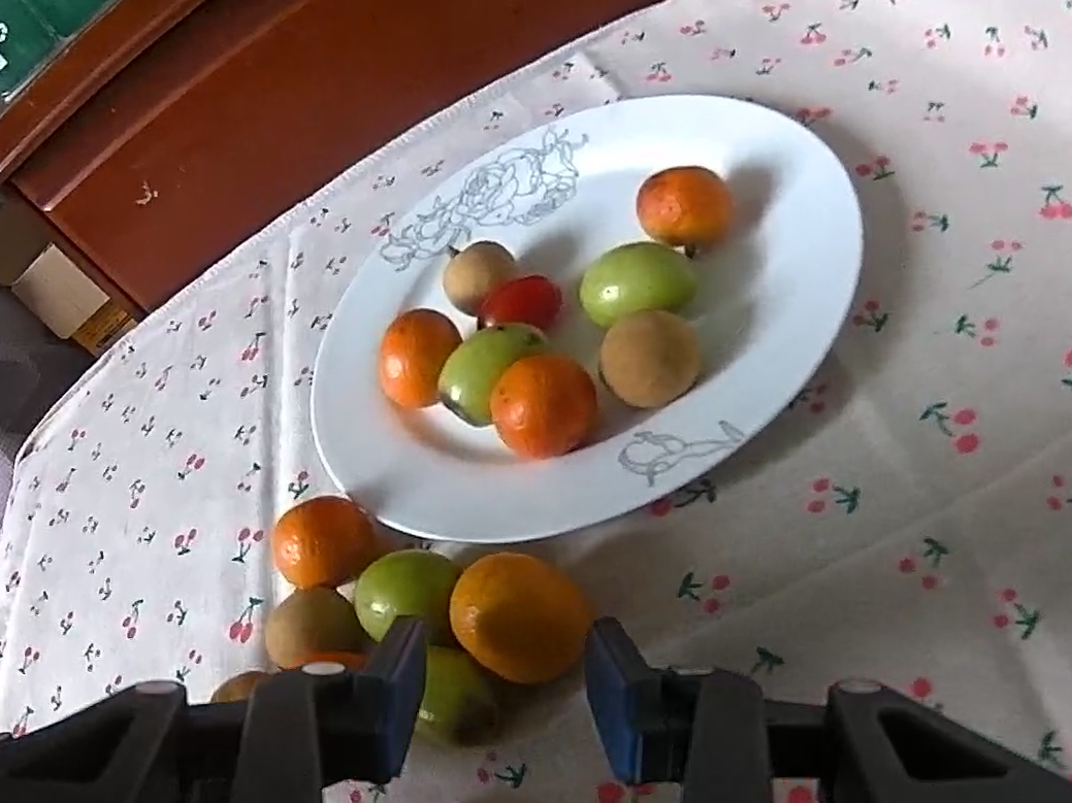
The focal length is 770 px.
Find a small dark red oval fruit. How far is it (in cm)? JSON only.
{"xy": [528, 299], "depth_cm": 24.7}
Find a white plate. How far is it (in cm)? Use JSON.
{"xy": [557, 192], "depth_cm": 30.0}
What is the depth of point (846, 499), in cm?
17.4
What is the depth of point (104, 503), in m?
0.36
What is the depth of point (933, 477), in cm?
16.4
